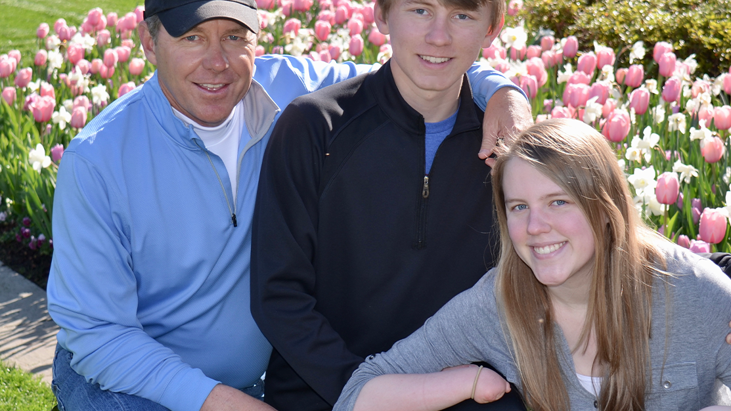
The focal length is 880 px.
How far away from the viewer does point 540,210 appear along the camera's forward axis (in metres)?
1.89

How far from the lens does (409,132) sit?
221 centimetres

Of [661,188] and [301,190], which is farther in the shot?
[661,188]

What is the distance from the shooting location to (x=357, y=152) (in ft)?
7.14

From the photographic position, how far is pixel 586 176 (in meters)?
1.85

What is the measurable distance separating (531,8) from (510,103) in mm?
4058

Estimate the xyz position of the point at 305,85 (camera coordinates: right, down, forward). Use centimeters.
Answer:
(-18, -35, 258)

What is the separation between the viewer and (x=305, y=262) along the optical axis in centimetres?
212

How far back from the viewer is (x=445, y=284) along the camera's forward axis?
2229mm

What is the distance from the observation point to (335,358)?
206 centimetres

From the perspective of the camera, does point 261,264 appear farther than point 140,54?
No

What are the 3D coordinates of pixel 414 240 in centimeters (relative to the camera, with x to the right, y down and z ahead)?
(12, 9, 219)

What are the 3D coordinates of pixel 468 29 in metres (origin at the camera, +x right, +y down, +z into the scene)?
(0.26, -0.44, 2.18)

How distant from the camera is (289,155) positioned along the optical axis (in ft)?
6.99

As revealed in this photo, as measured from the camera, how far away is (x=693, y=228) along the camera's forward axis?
2.98m

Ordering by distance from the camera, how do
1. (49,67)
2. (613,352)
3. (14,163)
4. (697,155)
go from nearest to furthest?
(613,352) → (697,155) → (14,163) → (49,67)

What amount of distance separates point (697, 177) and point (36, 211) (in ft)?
9.20

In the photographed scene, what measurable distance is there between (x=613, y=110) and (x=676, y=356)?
1.84 m

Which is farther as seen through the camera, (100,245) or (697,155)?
(697,155)

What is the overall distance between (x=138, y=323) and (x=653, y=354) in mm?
1235

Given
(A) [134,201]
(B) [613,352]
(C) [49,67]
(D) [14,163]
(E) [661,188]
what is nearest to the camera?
(B) [613,352]

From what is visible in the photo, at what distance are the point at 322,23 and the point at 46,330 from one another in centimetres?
239

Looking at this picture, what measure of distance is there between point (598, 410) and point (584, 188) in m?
0.49
